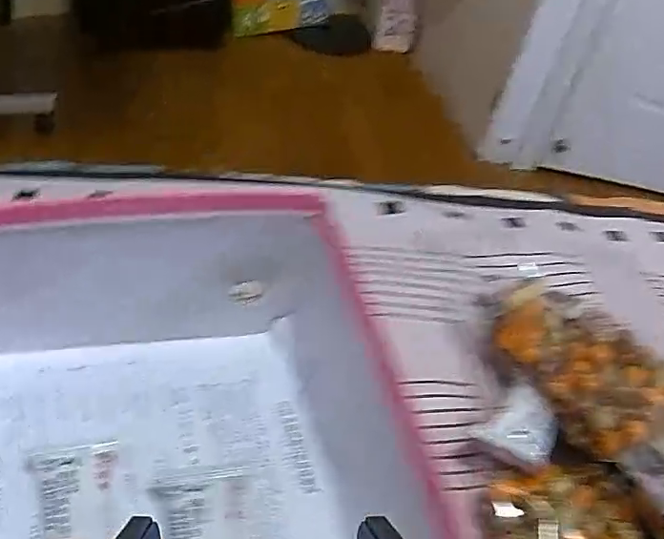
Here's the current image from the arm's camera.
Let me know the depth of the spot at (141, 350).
40cm.
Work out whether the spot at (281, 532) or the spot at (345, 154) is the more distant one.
The spot at (345, 154).
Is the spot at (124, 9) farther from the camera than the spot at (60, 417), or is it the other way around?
The spot at (124, 9).
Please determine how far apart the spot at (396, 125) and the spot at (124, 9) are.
64cm.
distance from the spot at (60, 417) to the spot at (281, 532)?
13cm.
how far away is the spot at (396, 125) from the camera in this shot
154cm.
